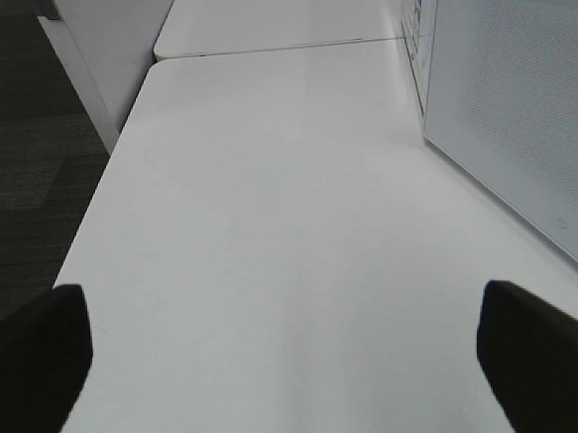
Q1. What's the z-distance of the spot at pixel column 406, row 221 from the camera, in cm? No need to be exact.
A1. Roughly 46 centimeters from the viewpoint.

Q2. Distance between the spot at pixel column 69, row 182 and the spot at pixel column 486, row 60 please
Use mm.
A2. I'd say 1532 millimeters.

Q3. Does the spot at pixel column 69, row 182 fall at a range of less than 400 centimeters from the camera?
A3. yes

